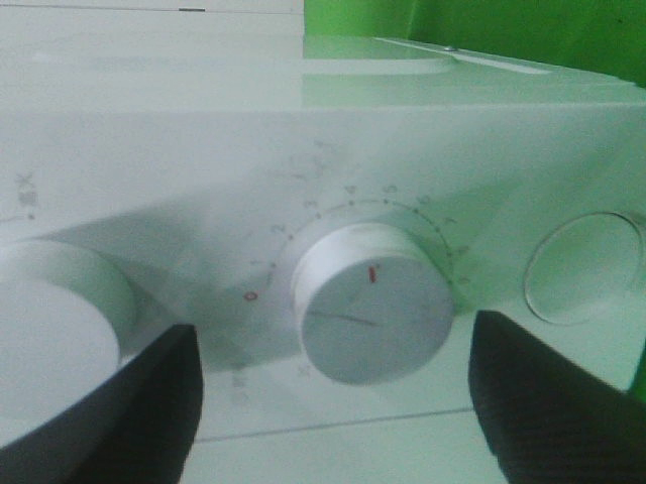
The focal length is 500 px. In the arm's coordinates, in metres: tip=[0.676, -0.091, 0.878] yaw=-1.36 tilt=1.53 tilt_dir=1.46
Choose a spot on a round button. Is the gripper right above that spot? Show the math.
Round button: at (584, 266)
Spot straight below the gripper: (343, 354)
Offset right in the picture ≈ -0.005 m, after correcting for the viewing angle (in raw pixels, the point is right of the landing spot)
Offset up in the picture ≈ 0.019 m
Picture right, in the arm's axes = (cos(yaw), sin(yaw)) = (cos(-1.36), sin(-1.36)) = (0.209, -0.978)
Picture up, in the arm's axes = (-sin(yaw), cos(yaw)) = (0.978, 0.209)
Move = offset right × picture right + offset up × picture up = -0.005 × (0.209, -0.978) + 0.019 × (0.978, 0.209) = (0.018, 0.009) m
Goal = tip + move = (0.676, -0.091) + (0.018, 0.009) = (0.694, -0.082) m
Distance to move = √(0.018² + 0.009²) = 0.02012 m
Lined up (within 0.02 m)? 0.02012 ≥ 0.02, so no
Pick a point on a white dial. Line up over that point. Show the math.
White dial: at (372, 304)
Spot straight below the gripper: (343, 354)
Offset right in the picture ≈ 0.010 m
Offset up in the picture ≈ 0.014 m
Picture right, in the arm's axes = (cos(yaw), sin(yaw)) = (cos(-1.36), sin(-1.36)) = (0.209, -0.978)
Picture up, in the arm's axes = (-sin(yaw), cos(yaw)) = (0.978, 0.209)
Move = offset right × picture right + offset up × picture up = 0.010 × (0.209, -0.978) + 0.014 × (0.978, 0.209) = (0.016, -0.007) m
Goal = tip + move = (0.676, -0.091) + (0.016, -0.007) = (0.692, -0.098) m
Distance to move = √(0.016² + (-0.007)²) = 0.017 m
Lined up already (within 0.02 m)? 0.017 < 0.02, so yes
